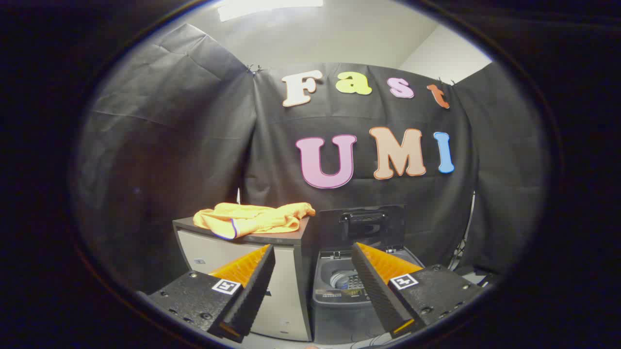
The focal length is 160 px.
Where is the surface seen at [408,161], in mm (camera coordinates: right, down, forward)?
(521, -126, 767)

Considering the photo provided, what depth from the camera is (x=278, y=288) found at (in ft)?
1.00

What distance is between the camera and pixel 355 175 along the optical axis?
2.652 ft

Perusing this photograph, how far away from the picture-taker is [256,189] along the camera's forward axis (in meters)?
0.88

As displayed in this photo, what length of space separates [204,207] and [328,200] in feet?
2.13

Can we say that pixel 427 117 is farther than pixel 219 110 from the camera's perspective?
Yes

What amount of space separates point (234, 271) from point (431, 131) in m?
1.14

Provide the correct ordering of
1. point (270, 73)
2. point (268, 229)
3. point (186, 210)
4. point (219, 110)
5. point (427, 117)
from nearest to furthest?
point (268, 229), point (186, 210), point (219, 110), point (427, 117), point (270, 73)

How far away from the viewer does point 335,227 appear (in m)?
0.60

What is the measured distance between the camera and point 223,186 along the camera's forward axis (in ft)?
2.43

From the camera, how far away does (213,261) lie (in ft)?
1.00

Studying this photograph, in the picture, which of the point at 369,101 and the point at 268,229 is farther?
the point at 369,101

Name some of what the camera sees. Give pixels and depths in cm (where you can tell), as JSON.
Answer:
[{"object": "cabinet", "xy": [286, 271], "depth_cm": 30.2}, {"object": "orange clothes", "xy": [253, 219]}, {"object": "washing machine", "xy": [347, 291], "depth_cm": 34.4}, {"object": "small square marker", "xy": [226, 286]}]

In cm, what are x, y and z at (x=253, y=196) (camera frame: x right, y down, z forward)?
(-35.3, 10.0, 87.4)

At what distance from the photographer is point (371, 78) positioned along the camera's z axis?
80.4 centimetres

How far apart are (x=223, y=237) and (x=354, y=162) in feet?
2.32

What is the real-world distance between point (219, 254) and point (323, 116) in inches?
34.27

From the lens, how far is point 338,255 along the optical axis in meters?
0.56
